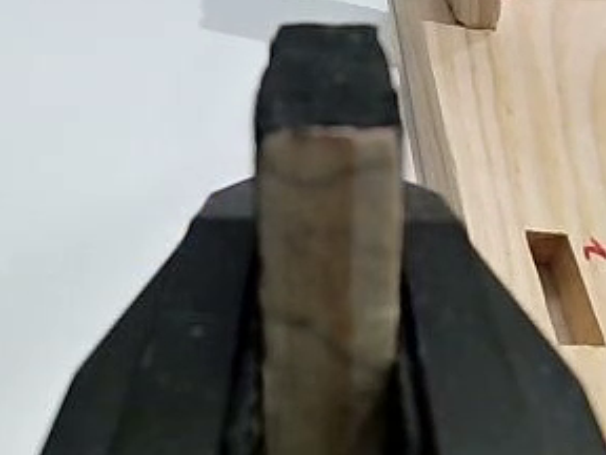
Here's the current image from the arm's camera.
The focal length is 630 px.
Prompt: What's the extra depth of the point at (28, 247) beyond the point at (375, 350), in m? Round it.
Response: 0.15m

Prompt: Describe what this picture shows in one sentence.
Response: A black gripper with a tan, brownish strip down its middle fills the centre of the view, with a pale wooden piece that has a rectangular slot on the right and a plain white area on the left.

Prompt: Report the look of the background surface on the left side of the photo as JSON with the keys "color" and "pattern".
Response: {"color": "white", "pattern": "plain"}

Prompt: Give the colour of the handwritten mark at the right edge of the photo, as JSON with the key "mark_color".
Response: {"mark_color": "red"}

